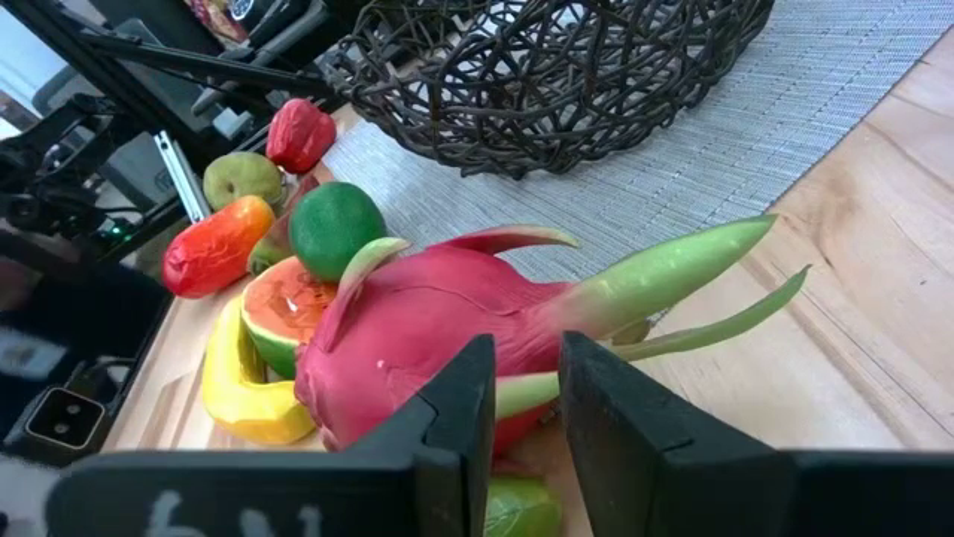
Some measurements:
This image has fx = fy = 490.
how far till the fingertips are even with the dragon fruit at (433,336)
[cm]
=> 5.1
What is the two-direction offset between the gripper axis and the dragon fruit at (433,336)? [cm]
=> 2.6 left and 2.3 down
